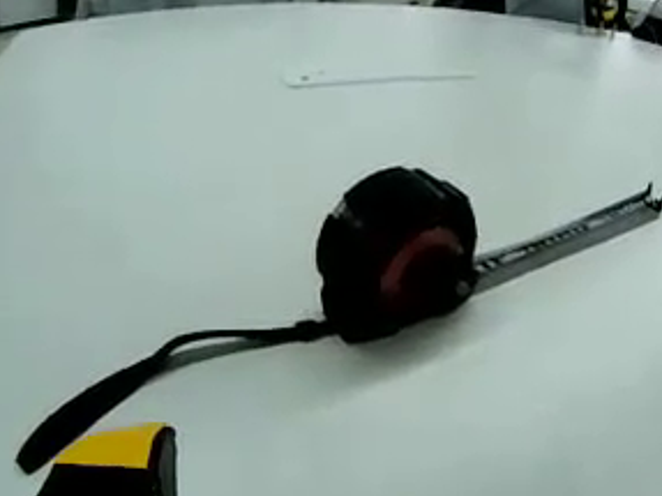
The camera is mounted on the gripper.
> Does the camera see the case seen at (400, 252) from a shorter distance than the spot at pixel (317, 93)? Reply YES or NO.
YES
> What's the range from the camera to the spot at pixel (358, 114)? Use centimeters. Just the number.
53.0
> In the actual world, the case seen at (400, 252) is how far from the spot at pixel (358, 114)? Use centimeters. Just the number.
33.7
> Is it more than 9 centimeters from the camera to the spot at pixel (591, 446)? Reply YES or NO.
YES
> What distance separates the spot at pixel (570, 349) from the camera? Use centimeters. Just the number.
26.0
